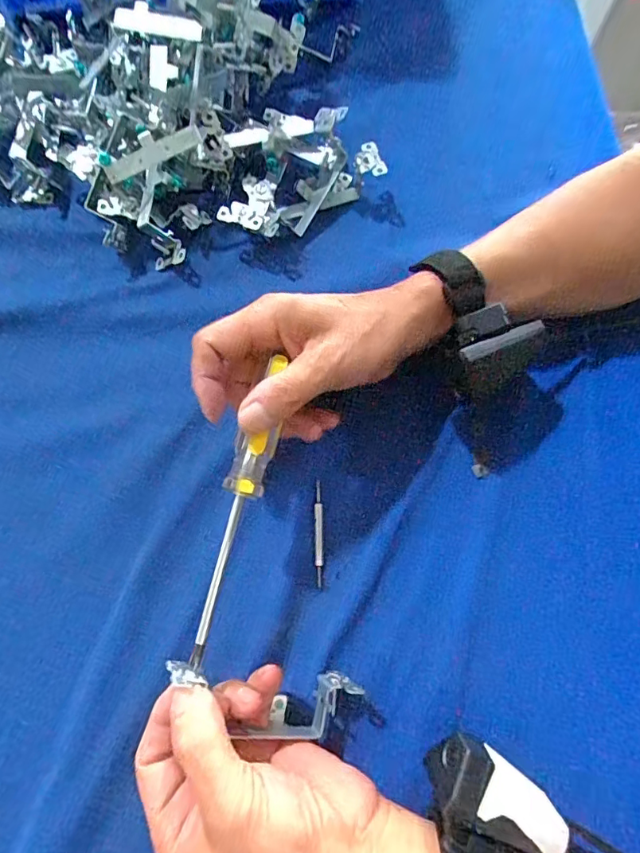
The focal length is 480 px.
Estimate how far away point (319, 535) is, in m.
0.319
